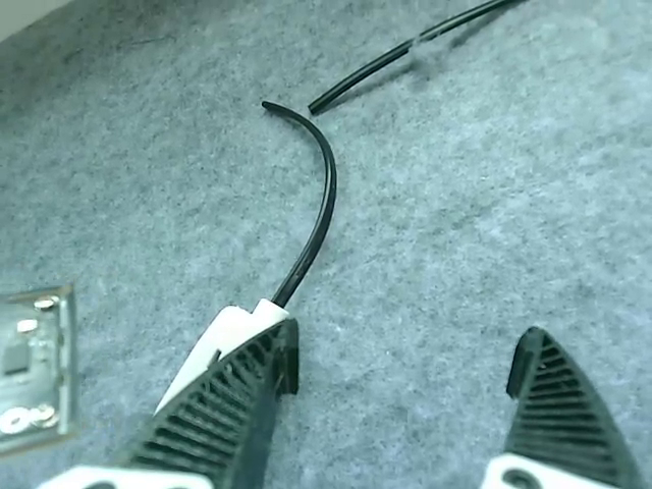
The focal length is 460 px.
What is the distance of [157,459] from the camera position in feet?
0.258

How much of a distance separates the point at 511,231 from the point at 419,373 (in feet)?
0.191

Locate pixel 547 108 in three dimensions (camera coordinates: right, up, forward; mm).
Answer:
(80, 52, 176)

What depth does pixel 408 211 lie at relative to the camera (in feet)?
0.576

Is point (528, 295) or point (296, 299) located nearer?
point (528, 295)

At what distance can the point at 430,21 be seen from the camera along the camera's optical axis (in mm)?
217

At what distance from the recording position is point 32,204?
0.255 metres

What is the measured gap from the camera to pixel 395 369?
0.153 m

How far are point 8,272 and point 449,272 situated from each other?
0.222 m

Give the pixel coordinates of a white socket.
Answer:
(228, 342)

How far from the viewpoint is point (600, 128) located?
0.166m

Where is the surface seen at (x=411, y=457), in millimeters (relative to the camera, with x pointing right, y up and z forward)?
(22, -65, 141)

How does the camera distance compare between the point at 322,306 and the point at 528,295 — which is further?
the point at 322,306

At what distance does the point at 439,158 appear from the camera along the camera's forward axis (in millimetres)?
181

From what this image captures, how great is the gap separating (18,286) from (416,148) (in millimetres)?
205

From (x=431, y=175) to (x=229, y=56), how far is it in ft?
0.468

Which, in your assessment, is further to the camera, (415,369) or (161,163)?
(161,163)

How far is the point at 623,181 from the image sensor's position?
0.155m
